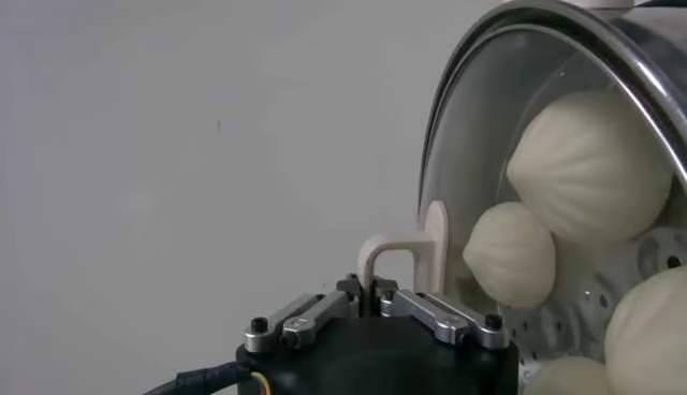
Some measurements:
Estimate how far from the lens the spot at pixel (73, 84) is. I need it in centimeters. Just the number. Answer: 45.6
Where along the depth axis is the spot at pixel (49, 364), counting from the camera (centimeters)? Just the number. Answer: 50.4
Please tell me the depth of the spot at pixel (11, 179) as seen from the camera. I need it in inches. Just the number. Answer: 18.5
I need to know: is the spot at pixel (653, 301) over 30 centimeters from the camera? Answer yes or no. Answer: no
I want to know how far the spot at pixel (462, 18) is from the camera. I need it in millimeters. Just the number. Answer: 449
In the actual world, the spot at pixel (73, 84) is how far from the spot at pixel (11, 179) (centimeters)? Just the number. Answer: 15.6
